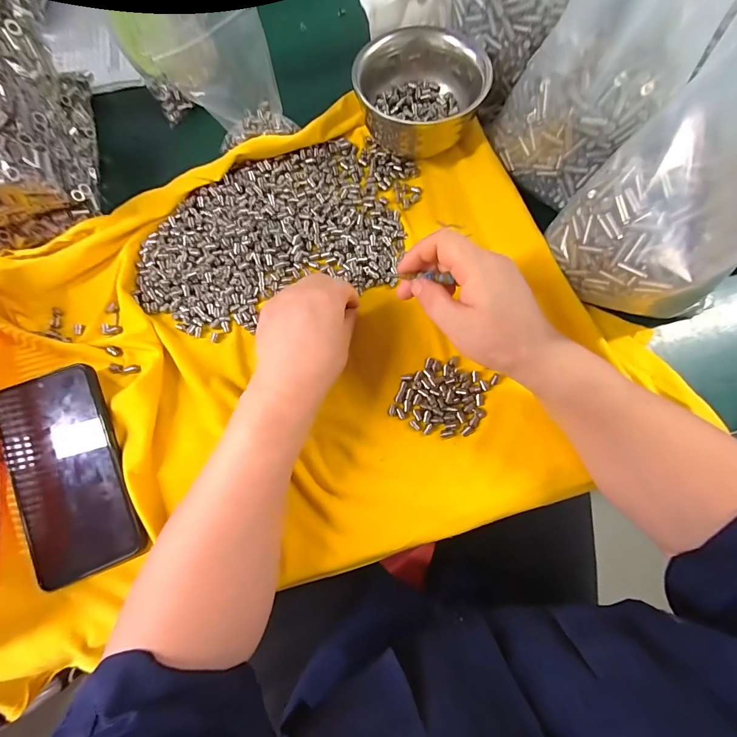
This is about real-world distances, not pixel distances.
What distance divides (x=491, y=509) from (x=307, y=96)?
52.0cm

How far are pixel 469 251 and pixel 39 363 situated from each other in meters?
0.392

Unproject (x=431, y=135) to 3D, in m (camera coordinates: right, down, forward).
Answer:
(0.061, -0.227, 0.334)

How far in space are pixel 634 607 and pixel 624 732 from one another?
0.084 meters

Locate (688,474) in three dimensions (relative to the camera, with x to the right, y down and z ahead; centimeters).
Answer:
(20.8, 6.9, 22.2)

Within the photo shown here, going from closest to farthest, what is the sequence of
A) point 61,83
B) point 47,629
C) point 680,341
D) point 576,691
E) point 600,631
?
point 576,691
point 600,631
point 47,629
point 680,341
point 61,83

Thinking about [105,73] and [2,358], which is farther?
[105,73]

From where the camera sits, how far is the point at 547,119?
0.898ft

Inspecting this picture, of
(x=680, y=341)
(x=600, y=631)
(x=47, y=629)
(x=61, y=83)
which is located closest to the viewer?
(x=600, y=631)

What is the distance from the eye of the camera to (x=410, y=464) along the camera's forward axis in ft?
0.949

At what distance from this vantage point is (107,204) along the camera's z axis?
0.373 metres

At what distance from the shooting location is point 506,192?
0.326 metres

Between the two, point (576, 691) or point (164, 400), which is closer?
point (576, 691)

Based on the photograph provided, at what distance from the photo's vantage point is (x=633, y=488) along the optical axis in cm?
23.3

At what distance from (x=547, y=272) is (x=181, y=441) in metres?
0.348

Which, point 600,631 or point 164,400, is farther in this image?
point 164,400

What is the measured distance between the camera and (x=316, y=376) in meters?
0.251

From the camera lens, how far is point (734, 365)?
0.999 ft

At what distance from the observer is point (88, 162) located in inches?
13.83

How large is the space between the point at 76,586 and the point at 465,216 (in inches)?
18.29

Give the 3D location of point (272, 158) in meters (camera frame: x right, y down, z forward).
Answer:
(-0.102, -0.223, 0.364)

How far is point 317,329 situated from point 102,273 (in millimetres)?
242

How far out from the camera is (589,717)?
0.172 metres
